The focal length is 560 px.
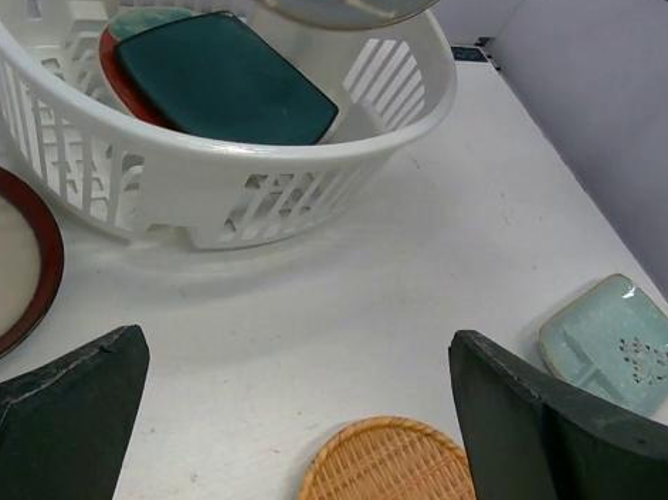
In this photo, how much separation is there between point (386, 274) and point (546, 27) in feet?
1.851

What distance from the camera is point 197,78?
511 millimetres

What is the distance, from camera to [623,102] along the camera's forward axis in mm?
804

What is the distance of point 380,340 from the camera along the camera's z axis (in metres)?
0.516

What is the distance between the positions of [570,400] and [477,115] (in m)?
0.757

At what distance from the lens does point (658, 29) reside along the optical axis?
0.755m

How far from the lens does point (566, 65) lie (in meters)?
0.868

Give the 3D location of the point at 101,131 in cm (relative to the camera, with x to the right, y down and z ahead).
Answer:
(-14.2, -7.3, 33.9)

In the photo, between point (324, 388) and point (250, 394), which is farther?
point (324, 388)

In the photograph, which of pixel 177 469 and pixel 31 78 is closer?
pixel 31 78

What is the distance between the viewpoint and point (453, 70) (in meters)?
0.518

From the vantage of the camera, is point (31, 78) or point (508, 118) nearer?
point (31, 78)

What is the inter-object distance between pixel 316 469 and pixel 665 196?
25.09 inches

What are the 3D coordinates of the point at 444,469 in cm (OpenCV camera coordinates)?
(9.0, 17.9, 44.6)

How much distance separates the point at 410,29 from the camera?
1.885 ft

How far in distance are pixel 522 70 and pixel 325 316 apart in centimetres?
63.9

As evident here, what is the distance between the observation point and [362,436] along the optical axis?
43.3 centimetres

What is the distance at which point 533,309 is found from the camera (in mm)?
622

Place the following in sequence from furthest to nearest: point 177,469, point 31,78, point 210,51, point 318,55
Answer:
1. point 318,55
2. point 210,51
3. point 177,469
4. point 31,78

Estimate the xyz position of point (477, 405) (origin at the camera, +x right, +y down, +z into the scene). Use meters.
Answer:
(0.032, 0.035, 0.124)

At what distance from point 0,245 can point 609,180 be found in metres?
0.786

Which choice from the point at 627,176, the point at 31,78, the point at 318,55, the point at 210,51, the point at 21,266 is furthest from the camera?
the point at 627,176

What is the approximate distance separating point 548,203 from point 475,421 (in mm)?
681
